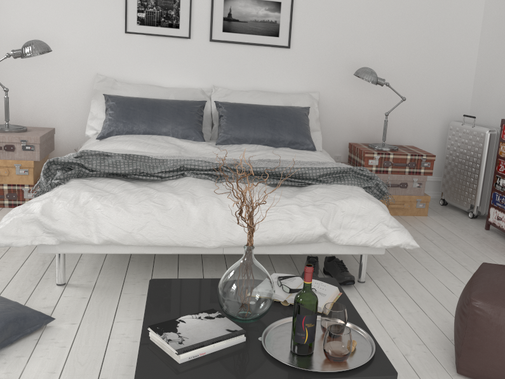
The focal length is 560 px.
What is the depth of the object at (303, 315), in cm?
186.9
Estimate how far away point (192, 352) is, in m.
1.897
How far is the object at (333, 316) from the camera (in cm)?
202.0
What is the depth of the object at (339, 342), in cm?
185.2
